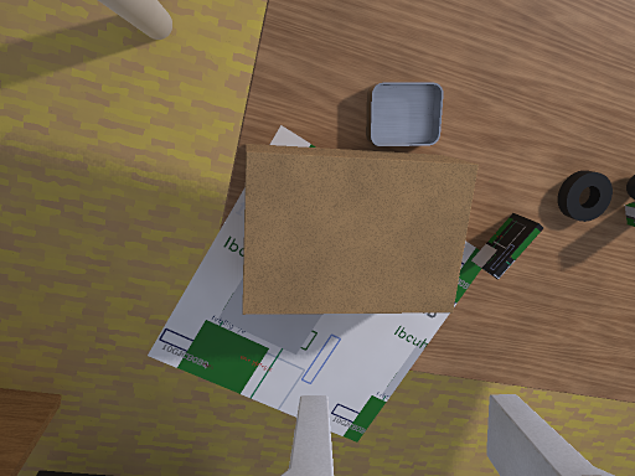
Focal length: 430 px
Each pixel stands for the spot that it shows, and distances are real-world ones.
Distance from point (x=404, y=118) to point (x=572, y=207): 27.5 cm
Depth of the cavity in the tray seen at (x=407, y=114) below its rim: 2.0 cm
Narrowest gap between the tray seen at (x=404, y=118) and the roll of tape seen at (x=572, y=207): 21.1 cm
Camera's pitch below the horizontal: 71°
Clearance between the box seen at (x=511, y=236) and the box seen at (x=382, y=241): 6.8 cm
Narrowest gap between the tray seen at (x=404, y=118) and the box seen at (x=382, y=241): 0.8 cm
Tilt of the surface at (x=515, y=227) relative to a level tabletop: 90°
